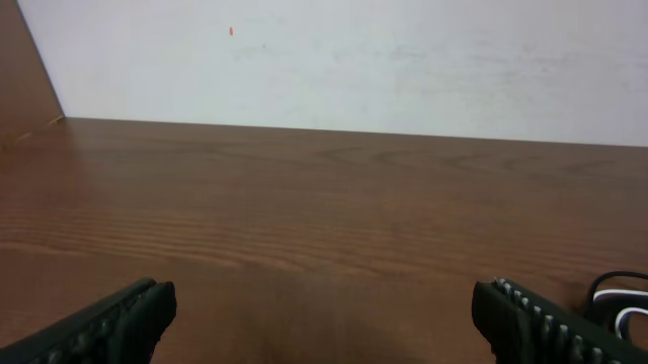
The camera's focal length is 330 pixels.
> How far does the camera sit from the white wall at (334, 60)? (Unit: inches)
22.0 inches, roughly.
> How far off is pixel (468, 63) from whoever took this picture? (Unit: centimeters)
It's 54.8 centimeters away.
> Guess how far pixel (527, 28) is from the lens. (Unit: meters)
It's roughly 0.516 meters from the lens.
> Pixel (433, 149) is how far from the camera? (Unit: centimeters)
Approximately 56.9 centimeters.
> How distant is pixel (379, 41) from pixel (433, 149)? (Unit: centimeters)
Best guess: 20.2 centimeters.
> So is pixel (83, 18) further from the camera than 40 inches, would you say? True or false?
false
